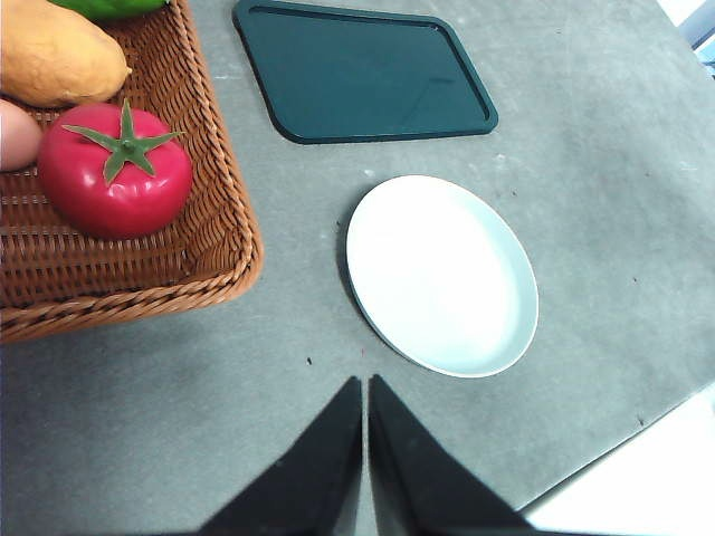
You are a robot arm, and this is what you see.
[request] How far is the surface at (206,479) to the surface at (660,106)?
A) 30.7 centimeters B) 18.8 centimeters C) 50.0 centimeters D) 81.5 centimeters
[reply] D
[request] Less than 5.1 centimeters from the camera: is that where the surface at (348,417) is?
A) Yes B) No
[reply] B
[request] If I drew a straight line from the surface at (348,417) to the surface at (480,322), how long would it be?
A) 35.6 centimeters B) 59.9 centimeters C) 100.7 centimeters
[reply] A
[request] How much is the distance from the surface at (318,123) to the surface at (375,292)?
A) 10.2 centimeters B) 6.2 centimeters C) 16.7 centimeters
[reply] C
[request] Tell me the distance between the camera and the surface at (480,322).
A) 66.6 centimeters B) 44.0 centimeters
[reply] B
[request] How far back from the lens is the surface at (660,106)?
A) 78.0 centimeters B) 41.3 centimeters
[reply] A
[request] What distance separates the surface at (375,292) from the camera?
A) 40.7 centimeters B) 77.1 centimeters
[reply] A
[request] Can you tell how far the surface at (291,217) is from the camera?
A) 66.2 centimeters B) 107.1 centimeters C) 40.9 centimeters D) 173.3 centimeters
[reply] C
